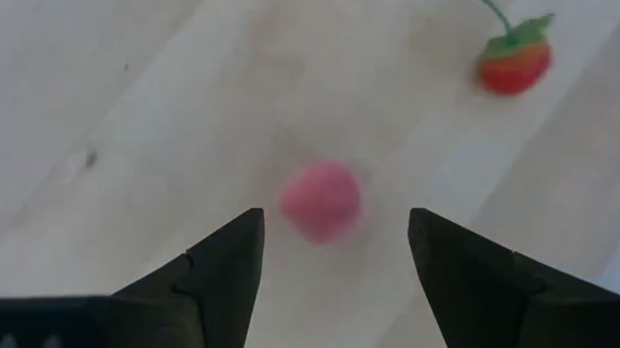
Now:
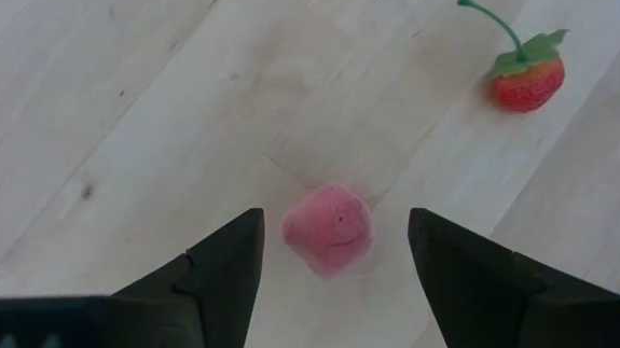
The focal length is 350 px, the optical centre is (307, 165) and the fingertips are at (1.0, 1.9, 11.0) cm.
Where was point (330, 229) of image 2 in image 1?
[324, 201]
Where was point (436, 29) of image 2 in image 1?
[431, 11]
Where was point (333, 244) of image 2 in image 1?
[327, 214]
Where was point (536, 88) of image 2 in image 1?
[525, 71]
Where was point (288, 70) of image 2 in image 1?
[288, 49]
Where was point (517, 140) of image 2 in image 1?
[505, 122]
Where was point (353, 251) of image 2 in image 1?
[345, 220]
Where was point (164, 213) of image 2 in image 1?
[164, 185]
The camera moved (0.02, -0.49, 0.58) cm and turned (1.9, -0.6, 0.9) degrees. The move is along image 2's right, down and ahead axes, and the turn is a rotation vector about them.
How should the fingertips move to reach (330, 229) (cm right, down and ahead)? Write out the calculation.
In image 1: (324, 201)
Lens distortion: small
Corrected for the turn = (324, 201) rotated by (-1.9, 0.6, -0.9) degrees = (328, 212)
Disparity in y = 212 - 229 = -17 px
Pixels from centre = 212 - 165 = 47 px
Depth = (focal length * move down - pixels from centre * move ahead) / disparity = (350 * (-0.49) - 47 * 0.58) / (-17) = (-171.5 - 27.26) / (-17) = -198.76 / (-17) = 11.7 cm
Right of the camera = (x - centre x) * depth / focal length = (330 - 307) * 11.7 / 350 = 0.8 cm
Down from the camera = (y - centre y) * depth / focal length = (229 - 165) * 11.7 / 350 = 2.1 cm
Offset = (right, down, depth) - fingertips = (0.8, 2.1, 11.7) - (1.0, 1.9, 11.0) = (-0.2, 0.2, 0.7) cm
If I closed now, would that point be between the fingertips? maybe
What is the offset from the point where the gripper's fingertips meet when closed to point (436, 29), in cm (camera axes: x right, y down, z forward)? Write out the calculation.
In image 1: (431, 11)
Lens distortion: small
Corrected for the turn = (431, 11) rotated by (-1.9, 0.6, -0.9) degrees = (431, 22)
Disparity in y = 22 - 29 = -7 px, too small to triangulate
Depth by eye ≈ 14.0 cm
Right of the camera = (x - centre x) * depth / focal length = (436 - 307) * 14.0 / 350 = 5.2 cm
Down from the camera = (y - centre y) * depth / focal length = (29 - 165) * 14.0 / 350 = -5.4 cm
Offset = (right, down, depth) - fingertips = (5.2, -5.4, 14.0) - (1.0, 1.9, 11.0) = (4.2, -7.3, 3.0) cm
If I closed now, would that point be between the fingertips? no
